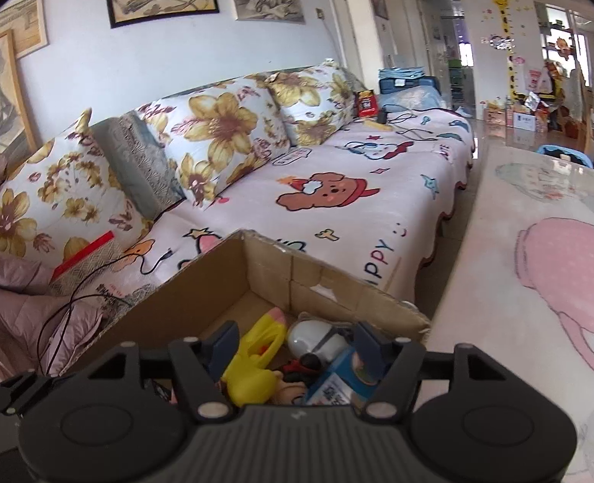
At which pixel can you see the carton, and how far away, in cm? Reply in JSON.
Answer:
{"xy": [208, 282], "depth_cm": 26.3}

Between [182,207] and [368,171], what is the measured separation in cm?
56.6

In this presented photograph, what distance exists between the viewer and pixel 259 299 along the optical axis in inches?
12.39

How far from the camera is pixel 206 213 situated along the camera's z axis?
71.8 cm

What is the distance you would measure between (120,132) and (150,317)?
0.736 metres

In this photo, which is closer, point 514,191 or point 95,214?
point 514,191

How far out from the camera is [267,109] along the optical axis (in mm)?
908

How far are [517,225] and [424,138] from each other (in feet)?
2.730

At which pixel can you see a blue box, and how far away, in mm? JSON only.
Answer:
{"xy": [338, 382], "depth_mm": 161}

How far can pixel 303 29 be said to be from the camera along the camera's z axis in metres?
1.332

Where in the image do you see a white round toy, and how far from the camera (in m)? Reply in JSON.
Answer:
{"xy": [313, 338], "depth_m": 0.230}

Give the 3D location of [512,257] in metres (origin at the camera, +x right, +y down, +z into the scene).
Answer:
(0.265, 0.014, 0.279)

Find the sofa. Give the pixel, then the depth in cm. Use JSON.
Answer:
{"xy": [338, 206], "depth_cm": 67.4}

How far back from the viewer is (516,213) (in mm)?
355

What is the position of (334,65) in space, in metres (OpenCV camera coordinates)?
(0.181, -0.859, 1.194)

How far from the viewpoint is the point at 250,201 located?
2.444 feet

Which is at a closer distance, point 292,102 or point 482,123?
point 292,102

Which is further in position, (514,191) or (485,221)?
(514,191)

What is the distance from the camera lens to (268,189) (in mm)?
787

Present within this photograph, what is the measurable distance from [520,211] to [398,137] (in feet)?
2.735

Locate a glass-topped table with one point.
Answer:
(530, 298)

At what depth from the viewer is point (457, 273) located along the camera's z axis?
0.282 m
